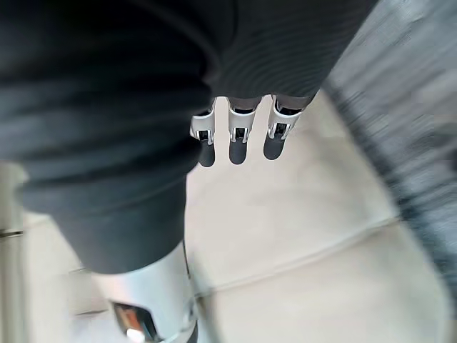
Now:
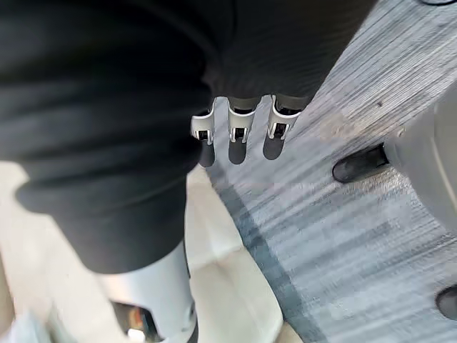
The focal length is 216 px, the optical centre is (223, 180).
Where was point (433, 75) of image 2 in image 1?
out of view
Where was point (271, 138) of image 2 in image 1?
on the gripper
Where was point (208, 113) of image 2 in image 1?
on the gripper
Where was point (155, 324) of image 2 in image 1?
on the gripper
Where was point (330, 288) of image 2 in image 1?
out of view
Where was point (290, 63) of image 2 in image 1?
on the gripper
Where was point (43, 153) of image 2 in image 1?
on the gripper
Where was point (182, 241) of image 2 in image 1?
on the gripper
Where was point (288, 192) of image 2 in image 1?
out of view
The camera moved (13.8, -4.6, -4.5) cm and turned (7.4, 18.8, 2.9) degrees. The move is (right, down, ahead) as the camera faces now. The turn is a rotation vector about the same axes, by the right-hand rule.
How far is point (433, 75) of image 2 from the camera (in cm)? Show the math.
Match in image 1: out of view, so can't triangulate
Depth by eye ≈ 45.5 cm
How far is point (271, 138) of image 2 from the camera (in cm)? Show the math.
Match in image 1: it moves with the camera, so can't triangulate
Depth by eye ≈ 15.5 cm
